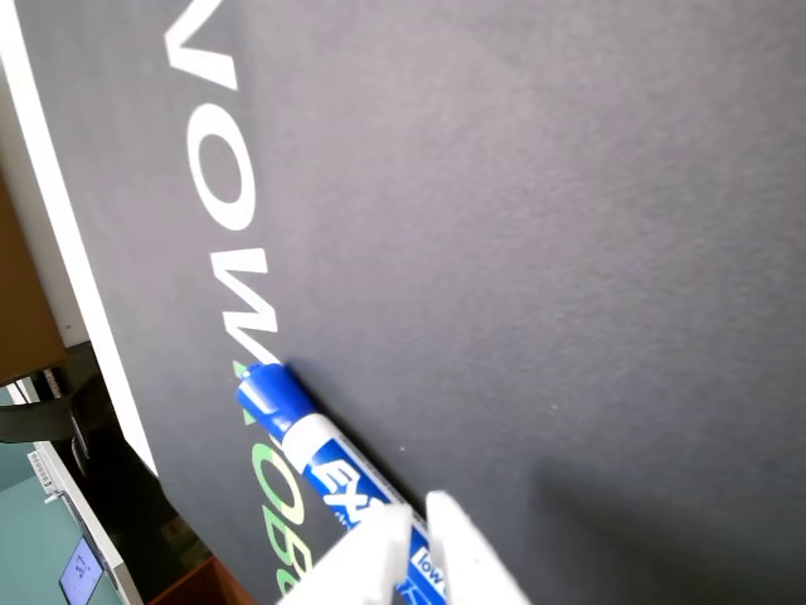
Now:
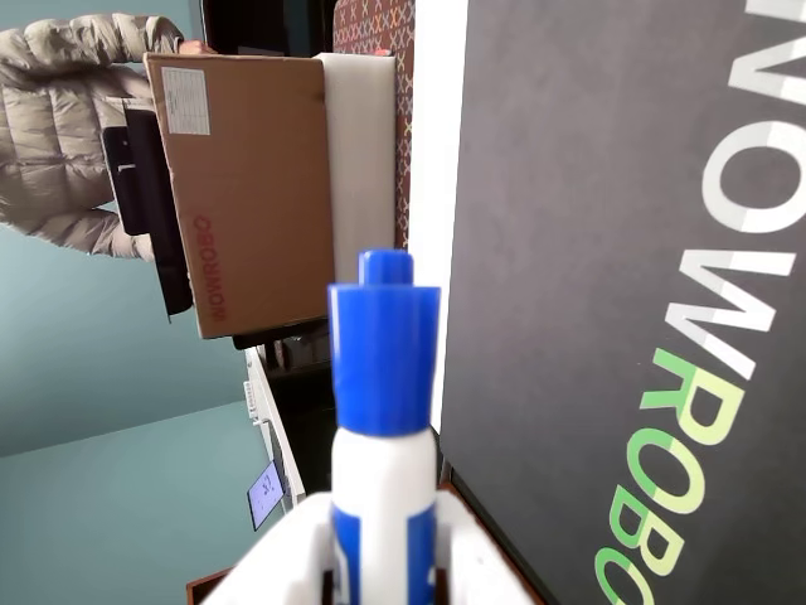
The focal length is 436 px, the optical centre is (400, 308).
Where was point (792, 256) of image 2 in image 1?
[262, 251]
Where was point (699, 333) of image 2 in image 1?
[247, 340]
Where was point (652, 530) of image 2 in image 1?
[293, 544]
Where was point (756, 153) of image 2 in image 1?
[211, 140]
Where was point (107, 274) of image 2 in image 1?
out of view
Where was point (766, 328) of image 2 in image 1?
[275, 328]
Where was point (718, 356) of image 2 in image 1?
[263, 361]
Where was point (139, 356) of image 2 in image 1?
out of view
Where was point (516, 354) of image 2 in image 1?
[168, 384]
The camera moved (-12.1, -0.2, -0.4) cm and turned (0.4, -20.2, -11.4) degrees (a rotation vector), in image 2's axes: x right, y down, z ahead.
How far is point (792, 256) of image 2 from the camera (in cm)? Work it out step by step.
Match in image 1: (262, 251)
Lens distortion: small
With the camera's turn undone = (262, 251) rotated by (-0.4, 20.2, 11.4) degrees = (432, 246)
Disparity in x = 432 - 792 = -360 px
Pixels from centre = 432 - 400 = 32 px
Depth = (focal length * move right - pixels from centre * move ahead) / disparity = (436 * (-12.1) - 32 * (-0.4)) / (-360) = (-5275.6 - (-12.8)) / (-360) = -5262.8 / (-360) = 14.6 cm
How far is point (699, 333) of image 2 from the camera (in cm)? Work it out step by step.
Match in image 1: (247, 340)
Lens distortion: small
With the camera's turn undone = (247, 340) rotated by (-0.4, 20.2, 11.4) degrees = (402, 327)
Disparity in x = 402 - 699 = -297 px
Pixels from centre = 402 - 400 = 2 px
Depth = (focal length * move right - pixels from centre * move ahead) / disparity = (436 * (-12.1) - 2 * (-0.4)) / (-297) = (-5275.6 - (-0.8)) / (-297) = -5274.8 / (-297) = 17.8 cm
